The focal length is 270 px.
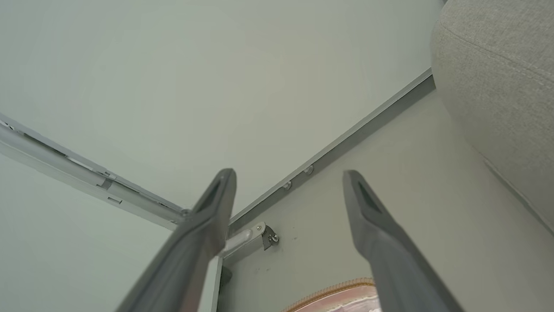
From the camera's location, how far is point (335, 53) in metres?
0.618

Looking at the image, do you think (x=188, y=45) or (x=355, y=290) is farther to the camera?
(x=188, y=45)

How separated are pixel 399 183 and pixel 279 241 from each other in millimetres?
403

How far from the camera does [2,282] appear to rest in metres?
0.486

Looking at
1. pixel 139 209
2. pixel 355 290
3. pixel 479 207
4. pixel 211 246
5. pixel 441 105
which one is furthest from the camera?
pixel 139 209

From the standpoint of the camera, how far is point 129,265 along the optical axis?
0.669 m

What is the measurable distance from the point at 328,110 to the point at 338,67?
0.118 metres

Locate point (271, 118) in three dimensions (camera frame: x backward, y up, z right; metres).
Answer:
(-0.720, 0.101, -0.015)

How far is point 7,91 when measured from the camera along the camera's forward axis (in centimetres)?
63.2

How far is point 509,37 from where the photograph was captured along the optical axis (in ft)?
0.758

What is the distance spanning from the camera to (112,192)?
0.788 metres

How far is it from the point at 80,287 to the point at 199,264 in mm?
688

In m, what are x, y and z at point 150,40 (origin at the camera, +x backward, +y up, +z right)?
(-0.582, 0.253, -0.278)

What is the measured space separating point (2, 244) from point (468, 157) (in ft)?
3.152

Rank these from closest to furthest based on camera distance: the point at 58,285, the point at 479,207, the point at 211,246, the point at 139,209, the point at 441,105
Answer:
the point at 211,246, the point at 479,207, the point at 58,285, the point at 441,105, the point at 139,209

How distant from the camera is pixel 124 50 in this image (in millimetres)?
592

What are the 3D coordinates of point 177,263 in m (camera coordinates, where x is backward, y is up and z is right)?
(-0.071, -0.028, -0.026)

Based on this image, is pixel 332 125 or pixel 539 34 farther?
pixel 332 125

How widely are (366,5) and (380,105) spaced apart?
0.252 metres

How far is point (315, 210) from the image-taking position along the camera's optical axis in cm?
79.1

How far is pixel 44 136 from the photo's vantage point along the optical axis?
2.363 feet

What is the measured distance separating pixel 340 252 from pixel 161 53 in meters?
0.625

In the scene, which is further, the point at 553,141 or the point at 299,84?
the point at 299,84
